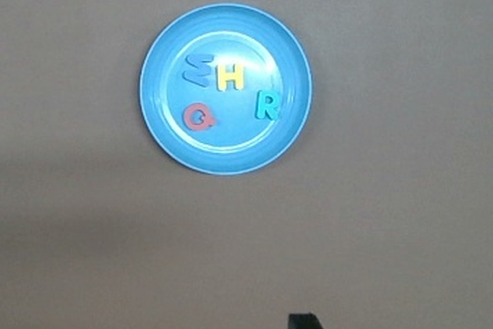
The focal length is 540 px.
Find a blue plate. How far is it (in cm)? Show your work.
Position in the image: (227, 75)
Endpoints: (140, 89), (311, 89)
Apparent span = 311 − 140 = 171 px
True span ≈ 19.7 cm
Distance from the camera = focal length × true span ÷ apparent span = 540 × 19.7 ÷ 171 = 62.2 cm
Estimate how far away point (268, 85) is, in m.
0.634
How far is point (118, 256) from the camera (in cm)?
66.3
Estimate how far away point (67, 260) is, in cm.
66.5
